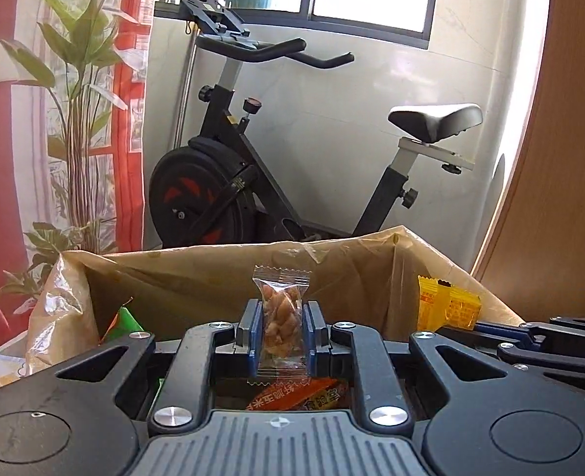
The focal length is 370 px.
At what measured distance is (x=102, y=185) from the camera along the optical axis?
800mm

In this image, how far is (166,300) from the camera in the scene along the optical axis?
9.96 inches

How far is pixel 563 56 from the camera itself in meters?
0.38

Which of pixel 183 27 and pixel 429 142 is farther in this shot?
pixel 183 27

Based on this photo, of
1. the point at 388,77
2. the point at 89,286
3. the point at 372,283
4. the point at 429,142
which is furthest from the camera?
the point at 388,77

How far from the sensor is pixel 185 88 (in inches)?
47.64

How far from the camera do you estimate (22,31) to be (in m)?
0.47

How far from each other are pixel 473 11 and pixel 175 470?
1.20 metres

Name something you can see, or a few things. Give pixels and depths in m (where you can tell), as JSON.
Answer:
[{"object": "cardboard box", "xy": [199, 268], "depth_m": 0.254}, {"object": "yellow packet", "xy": [449, 305]}, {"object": "exercise bike", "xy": [268, 165]}]

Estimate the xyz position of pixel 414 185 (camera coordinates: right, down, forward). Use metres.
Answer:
(0.395, -0.166, 1.136)

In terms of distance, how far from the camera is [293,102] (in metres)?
1.17

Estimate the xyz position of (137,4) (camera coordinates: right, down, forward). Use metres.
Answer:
(-0.356, -0.536, 0.672)

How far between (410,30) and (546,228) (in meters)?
0.81

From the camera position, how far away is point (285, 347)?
0.13 m

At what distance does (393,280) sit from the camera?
299 millimetres

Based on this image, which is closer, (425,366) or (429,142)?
(425,366)

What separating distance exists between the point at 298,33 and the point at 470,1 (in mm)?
575

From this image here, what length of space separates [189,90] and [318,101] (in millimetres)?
474
